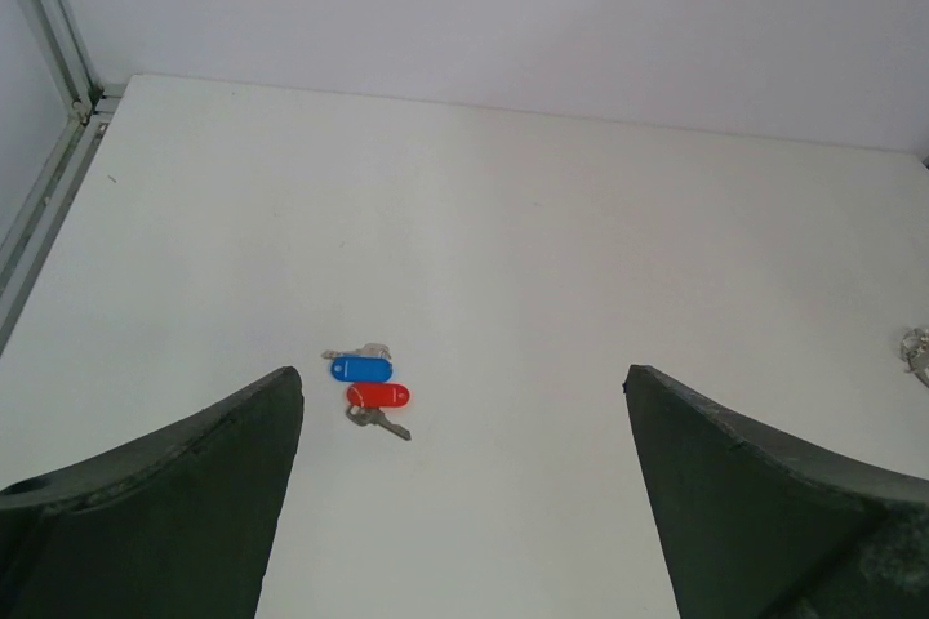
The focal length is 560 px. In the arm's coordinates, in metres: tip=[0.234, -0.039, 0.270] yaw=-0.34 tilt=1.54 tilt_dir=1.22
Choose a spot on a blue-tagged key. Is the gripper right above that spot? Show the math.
Blue-tagged key: pixel (351, 368)
Where the gripper would land: (396, 590)
Offset right in the picture ≈ -0.048 m
Offset up in the picture ≈ 0.159 m
Picture right, in the arm's axes = (cos(yaw), sin(yaw)) = (cos(-0.34), sin(-0.34)) = (0.943, -0.333)
Picture up, in the arm's axes = (-sin(yaw), cos(yaw)) = (0.333, 0.943)
Move = offset right × picture right + offset up × picture up = -0.048 × (0.943, -0.333) + 0.159 × (0.333, 0.943) = (0.008, 0.166) m
Target = tip + move = (0.234, -0.039) + (0.008, 0.166) = (0.242, 0.127) m
Length of the move = √(0.008² + 0.166²) = 0.166 m
Lined up (within 0.02 m)? 0.166 ≥ 0.02, so no
